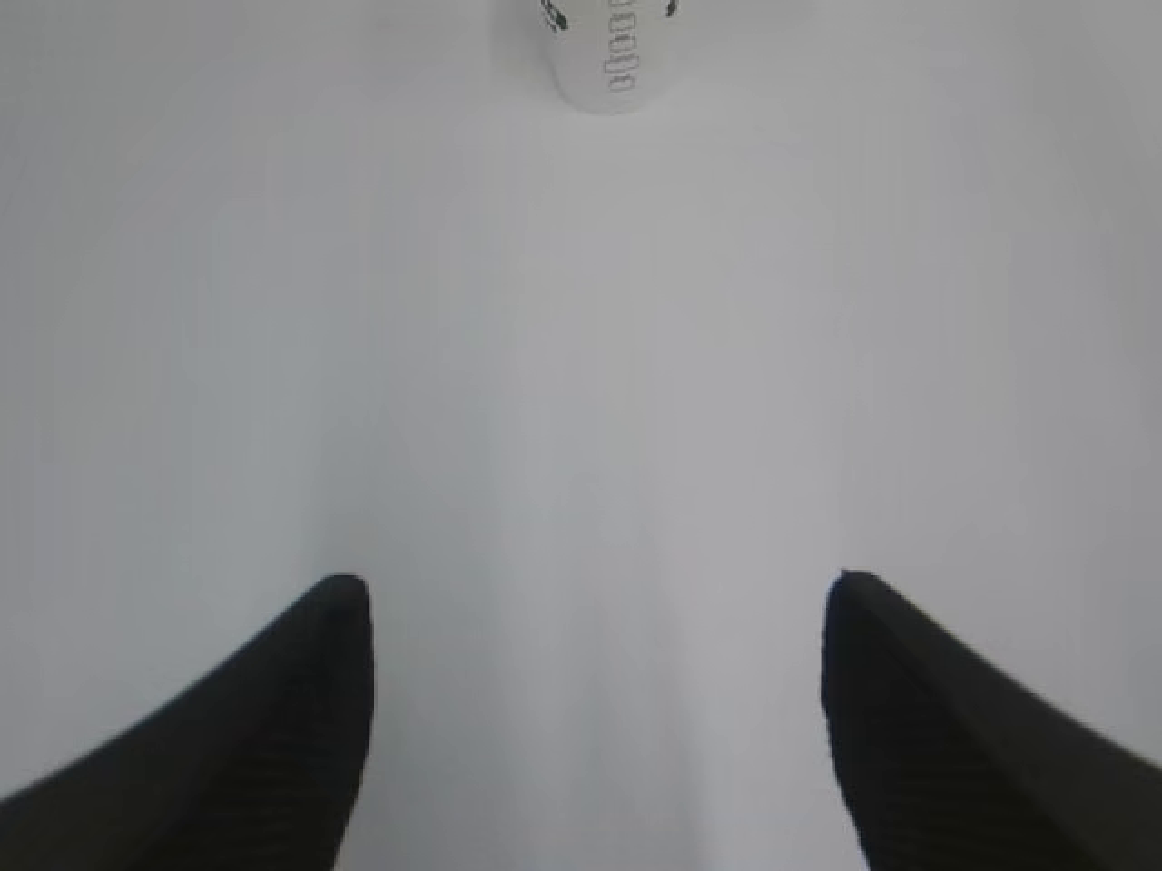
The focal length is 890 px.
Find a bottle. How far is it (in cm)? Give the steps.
Position in the image: (610, 46)
Edges: (551, 57), (674, 57)
Apparent size = 674 - 551 = 123 px
Actual size ~ 6.0 cm
Depth = focal length * actual size / apparent size = 890 * 6.0 / 123 = 43.4 cm
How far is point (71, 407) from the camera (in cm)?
38.7
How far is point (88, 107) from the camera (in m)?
0.471
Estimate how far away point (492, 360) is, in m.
0.386
